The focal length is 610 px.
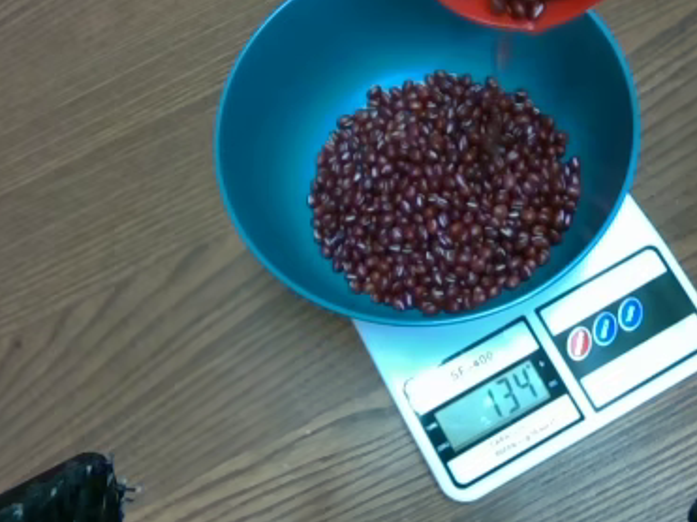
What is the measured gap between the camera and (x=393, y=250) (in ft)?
0.91

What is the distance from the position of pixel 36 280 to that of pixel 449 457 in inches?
10.12

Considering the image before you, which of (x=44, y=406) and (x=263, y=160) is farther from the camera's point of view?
(x=44, y=406)

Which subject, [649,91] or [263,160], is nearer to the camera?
[263,160]

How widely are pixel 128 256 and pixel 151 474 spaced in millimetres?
123

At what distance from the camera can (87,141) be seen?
0.40 m

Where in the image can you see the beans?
[444,188]

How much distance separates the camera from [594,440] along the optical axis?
0.28 metres

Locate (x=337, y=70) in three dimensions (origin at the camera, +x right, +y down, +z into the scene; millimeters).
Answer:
(-5, -93, 304)

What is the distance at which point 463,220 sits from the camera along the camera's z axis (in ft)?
0.89

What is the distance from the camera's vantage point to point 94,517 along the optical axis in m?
0.09

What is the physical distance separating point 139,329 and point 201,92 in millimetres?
152

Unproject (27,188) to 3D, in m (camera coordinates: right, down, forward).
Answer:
(-0.194, -0.044, 0.396)

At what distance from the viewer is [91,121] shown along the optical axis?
0.40 meters

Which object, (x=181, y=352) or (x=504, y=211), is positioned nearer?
(x=504, y=211)

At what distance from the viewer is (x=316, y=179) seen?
30.5 centimetres

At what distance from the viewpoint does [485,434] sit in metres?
0.28
